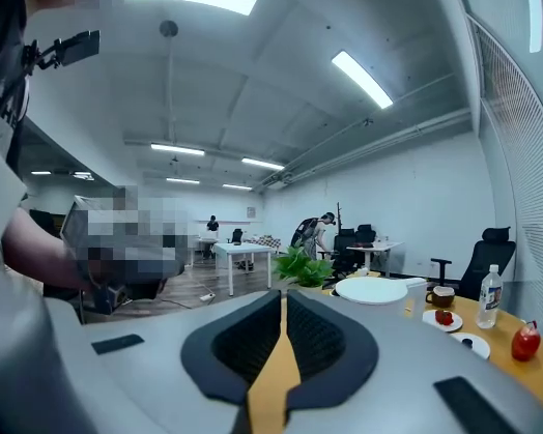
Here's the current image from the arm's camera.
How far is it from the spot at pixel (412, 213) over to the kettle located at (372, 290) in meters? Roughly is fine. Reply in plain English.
It comes to 3.4 metres.
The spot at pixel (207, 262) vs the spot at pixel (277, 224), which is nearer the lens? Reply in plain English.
Should be the spot at pixel (207, 262).
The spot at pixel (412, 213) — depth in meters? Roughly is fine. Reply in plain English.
That's 2.4 metres.
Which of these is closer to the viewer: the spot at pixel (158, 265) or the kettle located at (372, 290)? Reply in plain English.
The spot at pixel (158, 265) is the nearer one.
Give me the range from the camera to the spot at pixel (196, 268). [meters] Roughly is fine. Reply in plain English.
3.9 metres.
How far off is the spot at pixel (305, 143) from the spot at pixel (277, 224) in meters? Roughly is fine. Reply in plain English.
About 3.4 metres.
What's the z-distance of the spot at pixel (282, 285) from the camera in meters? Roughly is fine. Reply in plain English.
Looks like 2.8 metres.
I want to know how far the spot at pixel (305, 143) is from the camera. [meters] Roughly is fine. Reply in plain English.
The spot at pixel (305, 143) sits about 4.4 metres away.
